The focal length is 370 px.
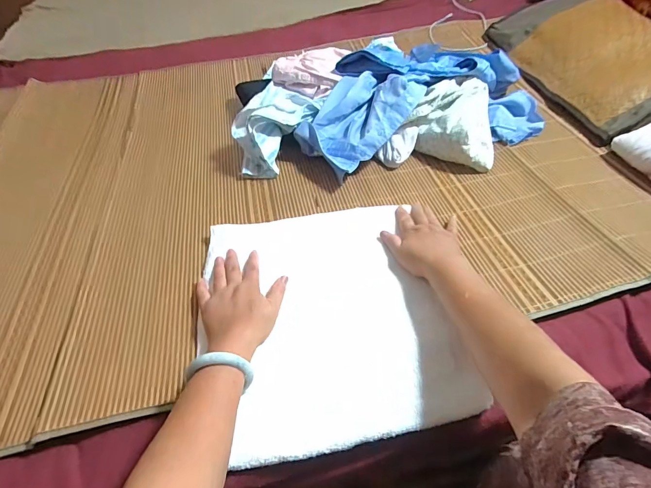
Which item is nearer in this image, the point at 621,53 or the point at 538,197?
the point at 538,197

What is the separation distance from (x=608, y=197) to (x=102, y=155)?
39.62 inches

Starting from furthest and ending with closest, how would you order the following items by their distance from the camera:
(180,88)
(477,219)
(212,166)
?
(180,88)
(212,166)
(477,219)

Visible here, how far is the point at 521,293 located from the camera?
0.522 meters

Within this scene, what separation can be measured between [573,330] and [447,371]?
0.616 ft

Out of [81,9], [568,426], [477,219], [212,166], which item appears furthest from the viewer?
[81,9]

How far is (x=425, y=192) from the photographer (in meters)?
0.698

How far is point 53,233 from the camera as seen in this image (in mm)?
645

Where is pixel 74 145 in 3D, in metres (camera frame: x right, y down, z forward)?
(-0.574, -0.226, 0.844)

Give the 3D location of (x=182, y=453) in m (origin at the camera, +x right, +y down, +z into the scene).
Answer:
(-0.123, 0.181, 0.320)

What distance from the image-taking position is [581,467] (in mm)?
241

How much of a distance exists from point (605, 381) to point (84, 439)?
0.629 m

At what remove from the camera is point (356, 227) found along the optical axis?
0.638 meters

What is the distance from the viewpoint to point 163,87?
1018mm

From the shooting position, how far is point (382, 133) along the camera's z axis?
0.720 metres

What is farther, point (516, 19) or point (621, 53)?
point (516, 19)

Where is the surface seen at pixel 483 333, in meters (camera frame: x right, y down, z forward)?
(0.164, 0.093, 0.383)

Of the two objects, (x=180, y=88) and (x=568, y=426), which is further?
(x=180, y=88)

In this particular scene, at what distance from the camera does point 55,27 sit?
5.170 feet

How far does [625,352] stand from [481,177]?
0.370 meters

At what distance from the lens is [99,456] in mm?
417

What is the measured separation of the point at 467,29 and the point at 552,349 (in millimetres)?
1147

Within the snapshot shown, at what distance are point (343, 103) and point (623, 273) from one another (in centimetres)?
56.2
